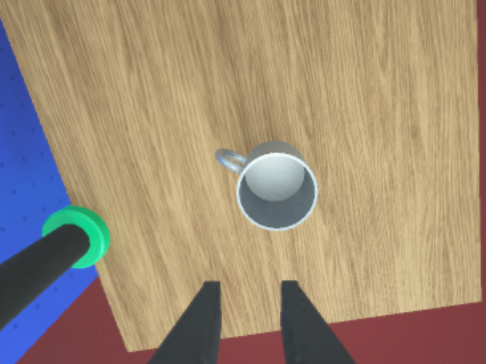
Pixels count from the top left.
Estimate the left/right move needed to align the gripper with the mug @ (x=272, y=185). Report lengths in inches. 1.2 inches right
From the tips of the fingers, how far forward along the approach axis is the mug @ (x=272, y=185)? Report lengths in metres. 0.307 metres
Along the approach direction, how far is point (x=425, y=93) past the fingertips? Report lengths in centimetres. 29.9 centimetres
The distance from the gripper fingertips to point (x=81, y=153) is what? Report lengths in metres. 0.397 metres
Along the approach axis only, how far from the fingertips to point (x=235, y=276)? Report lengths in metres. 0.318 metres
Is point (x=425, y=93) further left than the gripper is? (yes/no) no
